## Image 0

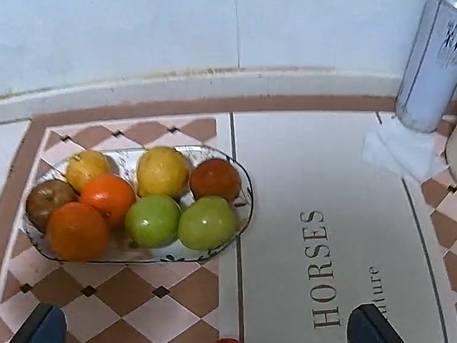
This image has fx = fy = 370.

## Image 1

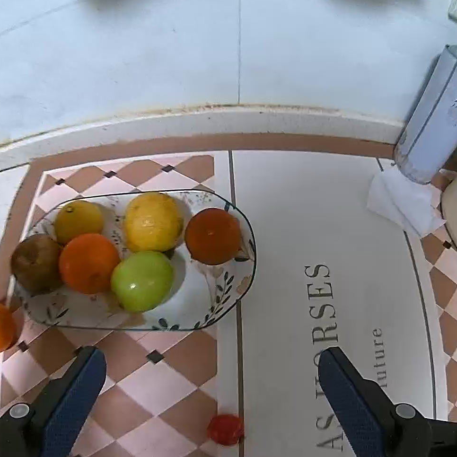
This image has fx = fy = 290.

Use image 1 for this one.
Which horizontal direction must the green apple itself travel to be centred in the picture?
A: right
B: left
A

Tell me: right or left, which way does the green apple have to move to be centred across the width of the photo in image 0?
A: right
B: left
A

